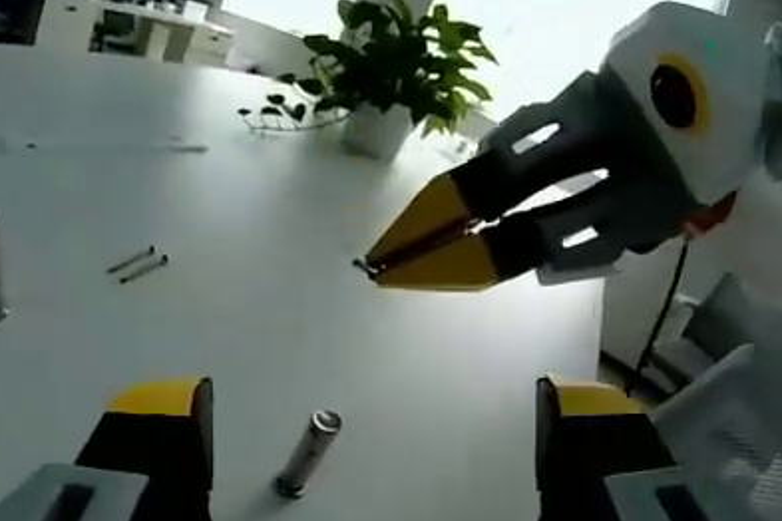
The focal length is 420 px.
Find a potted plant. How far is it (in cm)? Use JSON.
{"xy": [394, 70], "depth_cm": 81.1}
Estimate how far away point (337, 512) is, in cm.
17.5
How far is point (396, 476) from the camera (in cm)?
21.0
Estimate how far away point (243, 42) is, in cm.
353.5
